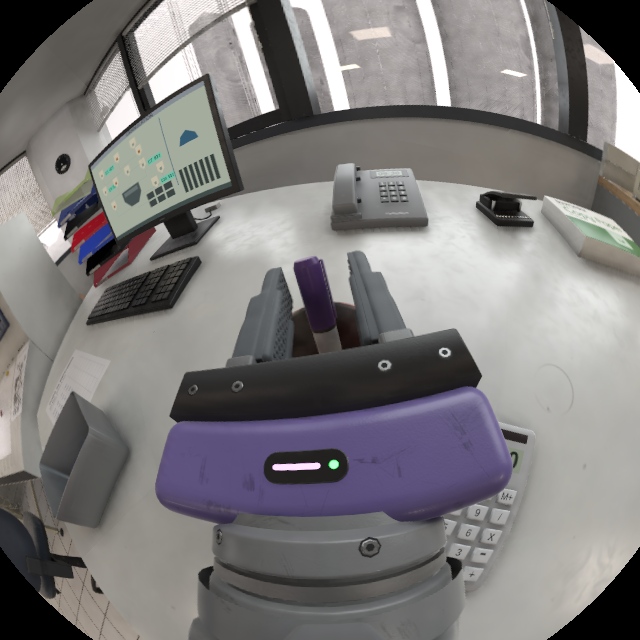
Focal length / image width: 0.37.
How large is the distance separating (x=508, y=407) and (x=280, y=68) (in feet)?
4.300

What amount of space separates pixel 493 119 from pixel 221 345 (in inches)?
46.11

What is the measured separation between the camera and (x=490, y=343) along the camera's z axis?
0.214 metres

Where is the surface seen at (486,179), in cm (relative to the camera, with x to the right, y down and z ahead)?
(72.5, -61.2, 72.0)

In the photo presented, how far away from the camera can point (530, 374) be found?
175 mm

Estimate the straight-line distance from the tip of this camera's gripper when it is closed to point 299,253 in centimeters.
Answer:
27.6

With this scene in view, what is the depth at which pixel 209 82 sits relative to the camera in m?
0.310

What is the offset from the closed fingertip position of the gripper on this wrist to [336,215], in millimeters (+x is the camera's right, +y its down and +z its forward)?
(32, -170, 266)

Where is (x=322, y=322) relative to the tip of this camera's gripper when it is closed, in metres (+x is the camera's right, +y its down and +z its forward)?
(0.003, 0.029, 0.003)

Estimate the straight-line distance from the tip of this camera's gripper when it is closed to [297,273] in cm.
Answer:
1.5

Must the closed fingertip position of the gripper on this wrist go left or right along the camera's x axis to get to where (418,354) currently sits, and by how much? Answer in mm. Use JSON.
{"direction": "right", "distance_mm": 28}

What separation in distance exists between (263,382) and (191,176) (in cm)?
65.1

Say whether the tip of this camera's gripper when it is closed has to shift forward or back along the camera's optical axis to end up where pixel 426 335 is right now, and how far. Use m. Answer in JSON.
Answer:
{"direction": "back", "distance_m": 0.086}

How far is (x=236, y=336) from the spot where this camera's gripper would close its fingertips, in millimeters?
194

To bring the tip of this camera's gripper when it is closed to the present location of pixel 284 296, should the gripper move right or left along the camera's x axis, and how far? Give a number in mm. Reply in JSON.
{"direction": "left", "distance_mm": 20}

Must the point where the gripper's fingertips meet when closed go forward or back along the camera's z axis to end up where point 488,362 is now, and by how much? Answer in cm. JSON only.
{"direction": "forward", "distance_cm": 4.9}

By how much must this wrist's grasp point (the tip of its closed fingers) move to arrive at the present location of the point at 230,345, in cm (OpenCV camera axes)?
(-11.7, 6.1, 14.3)

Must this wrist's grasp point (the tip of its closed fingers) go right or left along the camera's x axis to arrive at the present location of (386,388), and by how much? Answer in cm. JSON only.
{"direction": "right", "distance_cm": 1.8}

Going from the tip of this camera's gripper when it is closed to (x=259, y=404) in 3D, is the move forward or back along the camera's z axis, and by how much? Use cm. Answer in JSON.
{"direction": "back", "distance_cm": 9.1}

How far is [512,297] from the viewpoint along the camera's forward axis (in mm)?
244
